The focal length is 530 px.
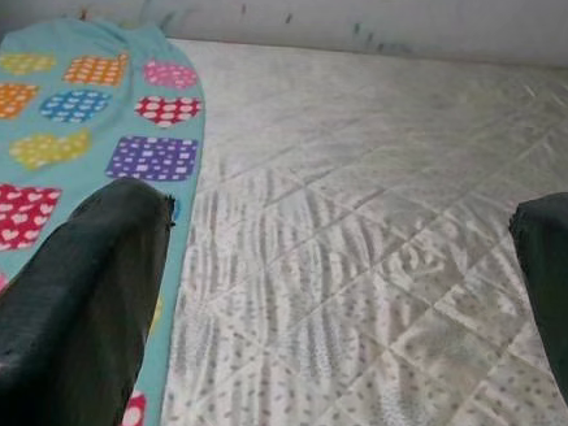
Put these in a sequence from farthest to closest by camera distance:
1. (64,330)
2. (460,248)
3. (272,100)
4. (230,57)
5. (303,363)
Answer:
(230,57) → (272,100) → (460,248) → (303,363) → (64,330)

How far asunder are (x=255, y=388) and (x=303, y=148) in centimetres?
48.9

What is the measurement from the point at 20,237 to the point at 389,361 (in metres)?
0.476

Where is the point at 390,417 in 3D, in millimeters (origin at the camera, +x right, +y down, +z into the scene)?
(102, 196, 516)

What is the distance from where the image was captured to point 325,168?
87.7 centimetres

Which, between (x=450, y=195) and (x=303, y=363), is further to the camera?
(x=450, y=195)

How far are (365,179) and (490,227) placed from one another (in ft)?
0.672

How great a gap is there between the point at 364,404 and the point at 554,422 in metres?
0.188

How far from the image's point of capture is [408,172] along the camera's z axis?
0.888 metres

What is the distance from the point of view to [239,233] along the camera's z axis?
0.724m

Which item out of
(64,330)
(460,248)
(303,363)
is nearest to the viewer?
(64,330)

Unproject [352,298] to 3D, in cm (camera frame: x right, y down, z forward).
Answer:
(8.3, 10.1, 64.0)

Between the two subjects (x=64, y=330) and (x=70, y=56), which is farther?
(x=70, y=56)

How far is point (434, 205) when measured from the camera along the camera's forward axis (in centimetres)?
81.5

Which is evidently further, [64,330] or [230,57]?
[230,57]

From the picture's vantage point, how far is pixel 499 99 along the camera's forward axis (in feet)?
3.910

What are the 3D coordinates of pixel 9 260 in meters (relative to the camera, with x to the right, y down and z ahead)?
(-0.327, 0.056, 0.647)

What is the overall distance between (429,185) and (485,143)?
22.6 centimetres

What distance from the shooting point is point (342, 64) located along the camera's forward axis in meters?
1.276

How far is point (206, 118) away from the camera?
983 millimetres

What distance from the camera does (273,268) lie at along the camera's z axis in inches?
26.43

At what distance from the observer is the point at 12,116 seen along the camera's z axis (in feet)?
3.008

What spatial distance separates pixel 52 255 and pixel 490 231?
30.68 inches
